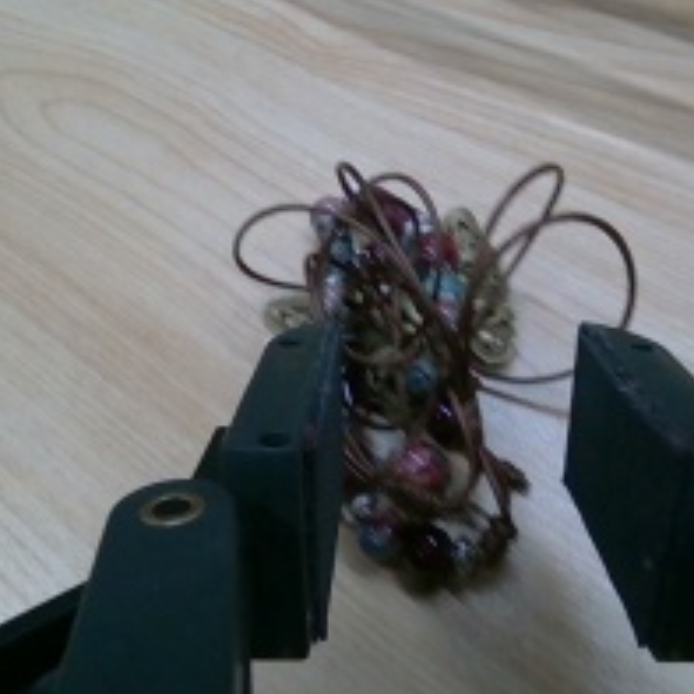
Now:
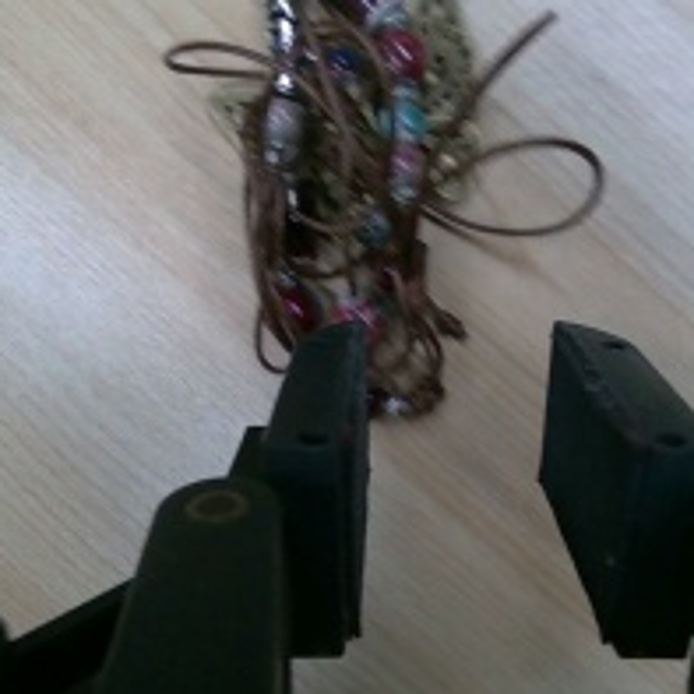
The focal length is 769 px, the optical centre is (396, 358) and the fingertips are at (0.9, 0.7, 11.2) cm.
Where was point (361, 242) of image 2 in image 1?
[411, 384]
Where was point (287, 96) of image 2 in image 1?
[339, 265]
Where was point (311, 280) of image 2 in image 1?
[367, 430]
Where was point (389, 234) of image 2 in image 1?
[438, 378]
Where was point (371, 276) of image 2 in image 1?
[425, 422]
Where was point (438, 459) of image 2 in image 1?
[520, 626]
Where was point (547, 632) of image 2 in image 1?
out of view
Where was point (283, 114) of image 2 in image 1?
[335, 277]
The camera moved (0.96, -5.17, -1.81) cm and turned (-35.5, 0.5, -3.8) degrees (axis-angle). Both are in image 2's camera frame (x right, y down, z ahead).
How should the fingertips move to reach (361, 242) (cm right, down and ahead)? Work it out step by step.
In image 1: (411, 384)
Lens distortion: small
Without the rotation = (411, 384) rotated by (35.5, -0.5, 3.8) degrees = (423, -151)
Shift in y = -151 - 242 = -393 px
Pixels from centre = -151 - 358 = -509 px
Depth = (focal length × move down - pixels from centre × move ahead) / shift = (769 × (-5.17) - (-509) × (-1.81)) / (-393) = (-3975.73 - 921.29) / (-393) = -4897.02 / (-393) = 12.5 cm
Right of the camera = (x - centre x) × depth / focal length = (361 - 396) × 12.5 / 769 = -0.6 cm
Down from the camera = (y - centre y) × depth / focal length = (242 - 358) × 12.5 / 769 = -1.9 cm
Offset = (right, down, depth) - fingertips = (-0.6, -1.9, 12.5) - (0.9, 0.7, 11.2) = (-1.5, -2.6, 1.3) cm
If I closed now, would that point be between the fingertips? no
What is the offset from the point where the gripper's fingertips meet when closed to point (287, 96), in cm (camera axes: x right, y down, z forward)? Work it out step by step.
In image 1: (339, 265)
Lens distortion: small
Without the rotation = (339, 265) rotated by (35.5, -0.5, 3.8) degrees = (340, -350)
Shift in y = -350 - 96 = -446 px
Pixels from centre = -350 - 358 = -708 px
Depth = (focal length × move down - pixels from centre × move ahead) / shift = (769 × (-5.17) - (-708) × (-1.81)) / (-446) = (-3975.73 - 1281.48) / (-446) = -5257.21 / (-446) = 11.8 cm
Right of the camera = (x - centre x) × depth / focal length = (287 - 396) × 11.8 / 769 = -1.7 cm
Down from the camera = (y - centre y) × depth / focal length = (96 - 358) × 11.8 / 769 = -4.0 cm
Offset = (right, down, depth) - fingertips = (-1.7, -4.0, 11.8) - (0.9, 0.7, 11.2) = (-2.6, -4.7, 0.6) cm
If I closed now, would that point be between the fingertips? no
